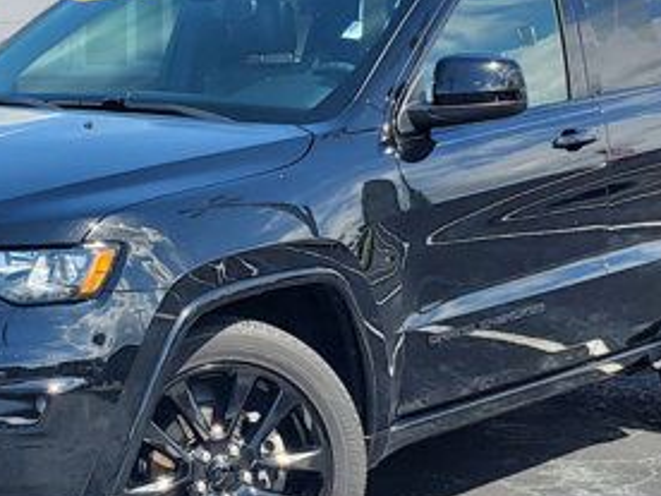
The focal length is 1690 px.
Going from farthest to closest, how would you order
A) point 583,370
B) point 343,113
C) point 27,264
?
point 583,370 > point 343,113 > point 27,264

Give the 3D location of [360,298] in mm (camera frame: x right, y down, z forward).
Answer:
(78, 131, 4489)

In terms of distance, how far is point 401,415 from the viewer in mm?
4719

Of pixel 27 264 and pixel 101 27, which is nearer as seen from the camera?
pixel 27 264

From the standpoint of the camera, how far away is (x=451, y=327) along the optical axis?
4851 millimetres

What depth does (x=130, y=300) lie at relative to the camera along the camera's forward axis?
3.90 meters

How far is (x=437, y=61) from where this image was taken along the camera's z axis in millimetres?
4833

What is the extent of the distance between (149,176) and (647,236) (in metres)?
2.29

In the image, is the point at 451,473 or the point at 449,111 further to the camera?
the point at 451,473

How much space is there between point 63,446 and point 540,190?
196 cm

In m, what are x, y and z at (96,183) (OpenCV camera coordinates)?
(-0.55, -0.15, 4.00)

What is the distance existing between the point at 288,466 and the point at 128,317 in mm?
719

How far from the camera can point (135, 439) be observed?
3956 mm

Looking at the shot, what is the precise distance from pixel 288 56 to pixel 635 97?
1414mm

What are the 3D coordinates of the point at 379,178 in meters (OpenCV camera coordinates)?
(0.13, -0.19, 4.60)

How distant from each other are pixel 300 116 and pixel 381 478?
168cm

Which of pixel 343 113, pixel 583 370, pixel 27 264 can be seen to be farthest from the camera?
pixel 583 370

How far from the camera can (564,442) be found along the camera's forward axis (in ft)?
21.2

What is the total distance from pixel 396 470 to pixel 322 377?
1.63 meters

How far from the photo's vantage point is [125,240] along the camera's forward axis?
12.8 feet

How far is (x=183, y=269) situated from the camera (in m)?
4.01

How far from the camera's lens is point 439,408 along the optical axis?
489cm

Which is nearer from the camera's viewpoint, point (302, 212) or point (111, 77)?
point (302, 212)
